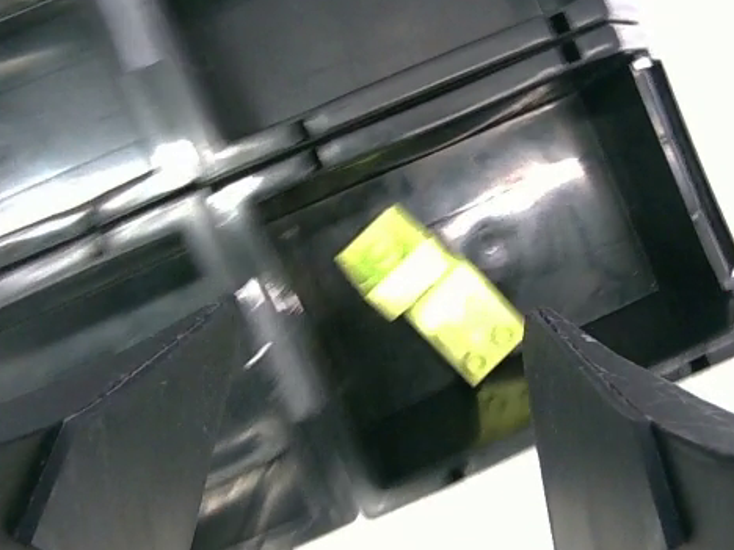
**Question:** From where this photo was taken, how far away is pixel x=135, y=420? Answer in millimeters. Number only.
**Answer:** 98

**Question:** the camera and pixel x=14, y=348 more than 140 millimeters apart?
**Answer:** Yep.

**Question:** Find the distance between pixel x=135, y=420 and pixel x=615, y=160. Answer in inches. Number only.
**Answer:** 9.1

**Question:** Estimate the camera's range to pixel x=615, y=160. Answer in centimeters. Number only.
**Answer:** 26.2

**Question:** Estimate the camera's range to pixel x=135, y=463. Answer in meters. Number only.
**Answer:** 0.098

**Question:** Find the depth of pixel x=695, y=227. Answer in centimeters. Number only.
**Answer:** 22.8

